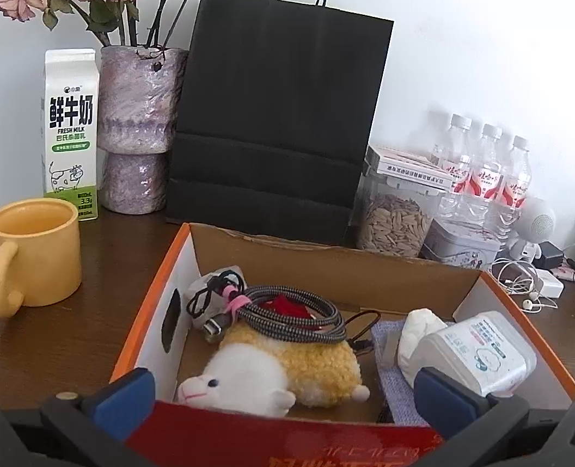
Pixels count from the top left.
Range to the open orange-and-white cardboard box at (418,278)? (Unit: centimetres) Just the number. 41.6
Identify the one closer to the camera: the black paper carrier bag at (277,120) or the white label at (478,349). white label
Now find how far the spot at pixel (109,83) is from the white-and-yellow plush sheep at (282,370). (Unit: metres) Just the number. 0.430
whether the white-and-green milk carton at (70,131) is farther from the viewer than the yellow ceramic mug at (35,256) Yes
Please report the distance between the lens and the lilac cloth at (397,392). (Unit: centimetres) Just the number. 26.5
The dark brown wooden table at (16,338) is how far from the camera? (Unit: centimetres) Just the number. 28.5
